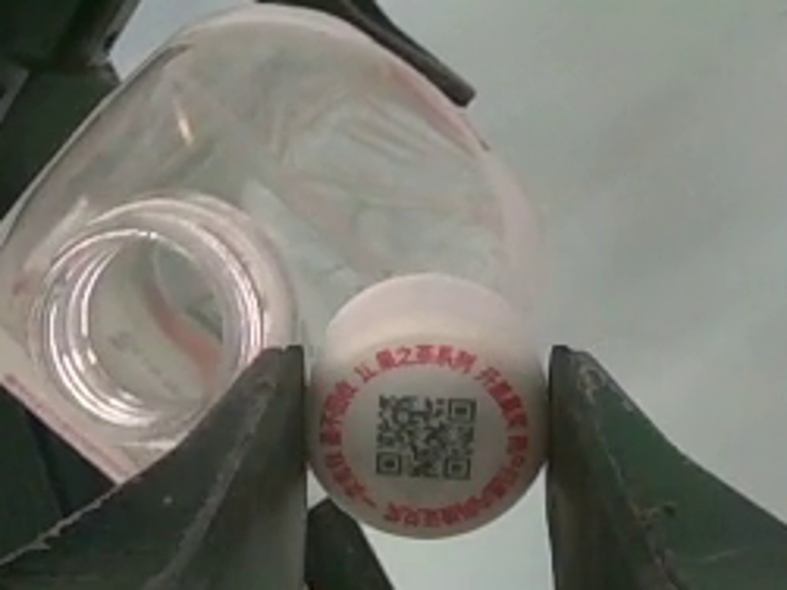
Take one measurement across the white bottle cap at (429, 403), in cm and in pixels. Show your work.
Actual size ~ 3.0 cm
Edges: (429, 274), (429, 538)
Size in pixels = 538 - 274 = 264 px
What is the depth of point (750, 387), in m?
0.404
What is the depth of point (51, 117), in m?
0.294
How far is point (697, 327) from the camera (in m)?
0.419
